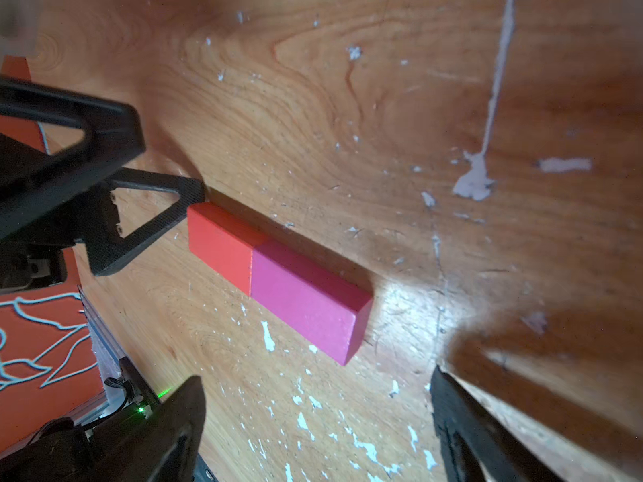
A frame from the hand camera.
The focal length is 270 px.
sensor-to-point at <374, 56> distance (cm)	9.4
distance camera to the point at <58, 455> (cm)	30.7
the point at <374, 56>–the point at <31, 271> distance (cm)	19.7
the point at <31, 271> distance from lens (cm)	14.4
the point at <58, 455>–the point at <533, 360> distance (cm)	46.8
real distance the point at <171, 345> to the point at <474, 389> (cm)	29.0
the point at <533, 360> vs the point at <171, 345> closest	point at <533, 360>
